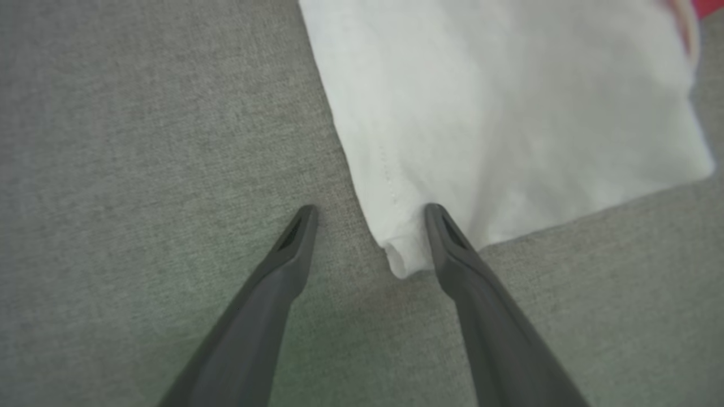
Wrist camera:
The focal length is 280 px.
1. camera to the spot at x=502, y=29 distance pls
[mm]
103 mm.
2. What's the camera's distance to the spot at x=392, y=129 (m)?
0.098 m.
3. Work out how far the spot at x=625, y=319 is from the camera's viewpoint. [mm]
108 mm.
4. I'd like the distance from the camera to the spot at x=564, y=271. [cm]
10.5 cm.
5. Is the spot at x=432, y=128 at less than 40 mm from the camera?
No.
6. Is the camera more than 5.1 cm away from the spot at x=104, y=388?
Yes.
